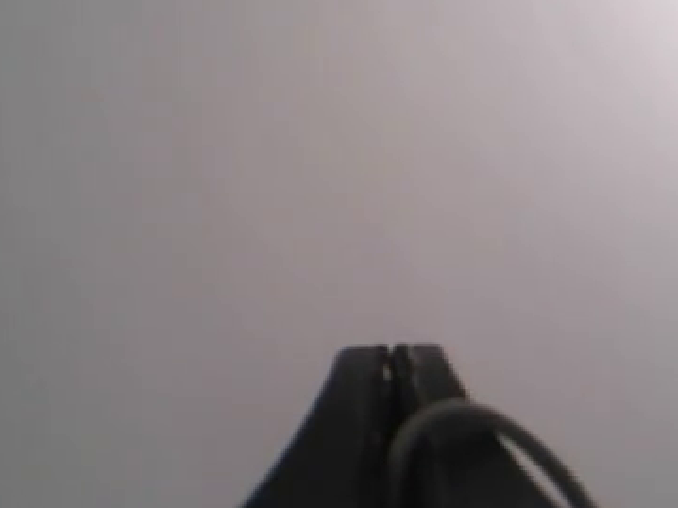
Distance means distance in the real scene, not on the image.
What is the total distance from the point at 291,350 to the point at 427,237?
18.5cm

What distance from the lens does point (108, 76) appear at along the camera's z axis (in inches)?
25.14

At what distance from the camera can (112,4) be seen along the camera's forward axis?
2.142 ft

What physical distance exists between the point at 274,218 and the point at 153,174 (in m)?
0.102

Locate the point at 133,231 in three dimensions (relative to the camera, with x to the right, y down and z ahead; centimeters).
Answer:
(-13.6, -1.6, 62.6)

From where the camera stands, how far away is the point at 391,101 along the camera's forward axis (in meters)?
0.818

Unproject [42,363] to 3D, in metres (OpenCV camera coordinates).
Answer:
(-0.176, 0.064, 0.574)

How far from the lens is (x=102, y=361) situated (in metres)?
0.597

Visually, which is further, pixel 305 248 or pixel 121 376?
pixel 305 248

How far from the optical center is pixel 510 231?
884 millimetres

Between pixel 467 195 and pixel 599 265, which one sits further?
pixel 599 265

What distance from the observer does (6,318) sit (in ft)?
1.856

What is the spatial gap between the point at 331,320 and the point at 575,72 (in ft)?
1.549

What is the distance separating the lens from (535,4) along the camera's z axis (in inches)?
39.16

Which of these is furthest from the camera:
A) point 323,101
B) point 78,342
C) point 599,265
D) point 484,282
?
point 599,265

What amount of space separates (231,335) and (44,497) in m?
0.158

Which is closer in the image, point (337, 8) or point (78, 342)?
point (78, 342)

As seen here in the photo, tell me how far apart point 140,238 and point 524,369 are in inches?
15.49

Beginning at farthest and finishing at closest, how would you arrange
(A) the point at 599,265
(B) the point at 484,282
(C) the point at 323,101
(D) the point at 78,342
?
(A) the point at 599,265 > (B) the point at 484,282 > (C) the point at 323,101 > (D) the point at 78,342

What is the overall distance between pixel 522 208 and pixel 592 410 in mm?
204

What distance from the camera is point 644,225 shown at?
3.400 feet

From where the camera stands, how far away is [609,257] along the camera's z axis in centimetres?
97.9

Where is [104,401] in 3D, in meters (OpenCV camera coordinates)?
(-0.143, 0.089, 0.593)
